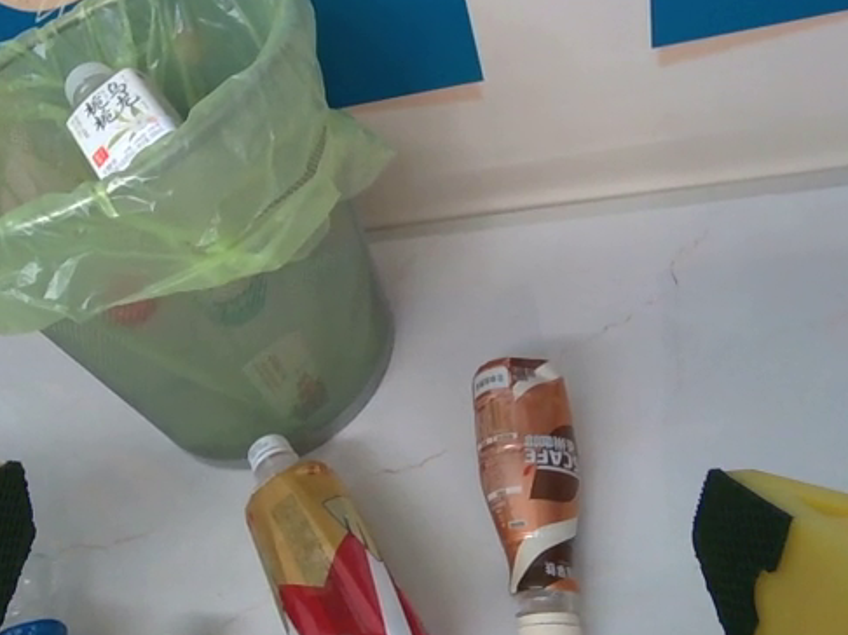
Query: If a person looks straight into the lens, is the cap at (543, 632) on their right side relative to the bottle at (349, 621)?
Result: no
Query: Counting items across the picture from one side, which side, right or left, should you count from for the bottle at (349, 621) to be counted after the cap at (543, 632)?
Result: right
